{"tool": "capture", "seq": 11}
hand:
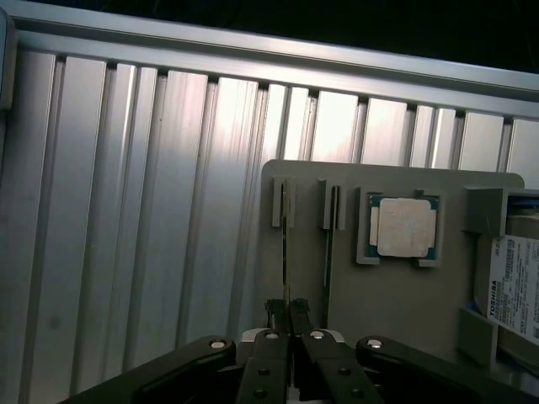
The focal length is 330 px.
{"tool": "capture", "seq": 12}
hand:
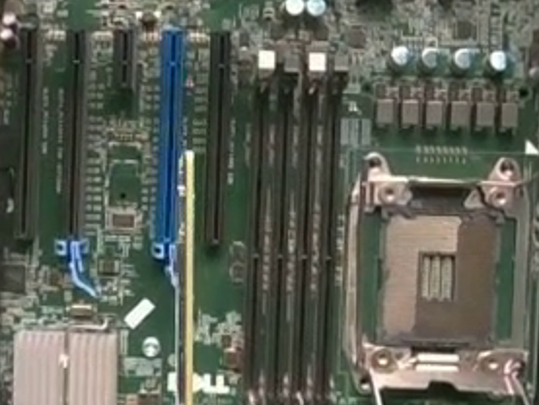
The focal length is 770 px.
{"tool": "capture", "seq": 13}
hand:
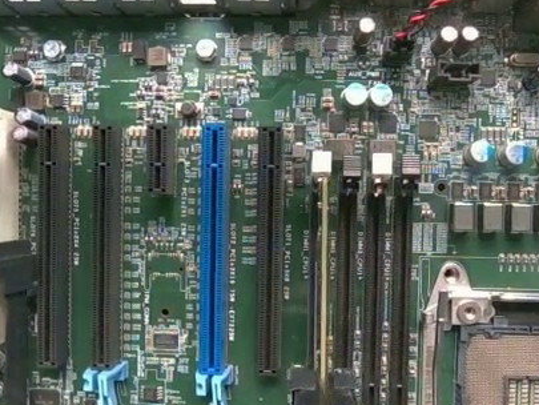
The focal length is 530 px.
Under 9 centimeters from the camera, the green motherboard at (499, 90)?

no

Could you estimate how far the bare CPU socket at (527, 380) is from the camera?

~19 centimeters

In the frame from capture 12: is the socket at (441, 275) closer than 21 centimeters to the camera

no

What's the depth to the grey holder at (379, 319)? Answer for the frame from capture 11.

~26 centimeters

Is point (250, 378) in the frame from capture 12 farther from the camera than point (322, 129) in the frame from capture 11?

yes

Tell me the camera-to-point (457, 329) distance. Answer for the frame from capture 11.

~26 centimeters

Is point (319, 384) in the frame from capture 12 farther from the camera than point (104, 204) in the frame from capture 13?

yes

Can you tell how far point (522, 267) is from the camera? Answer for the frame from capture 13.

~19 centimeters

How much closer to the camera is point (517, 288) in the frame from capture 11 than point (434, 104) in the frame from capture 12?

13 centimeters

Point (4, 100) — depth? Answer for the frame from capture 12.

~32 centimeters

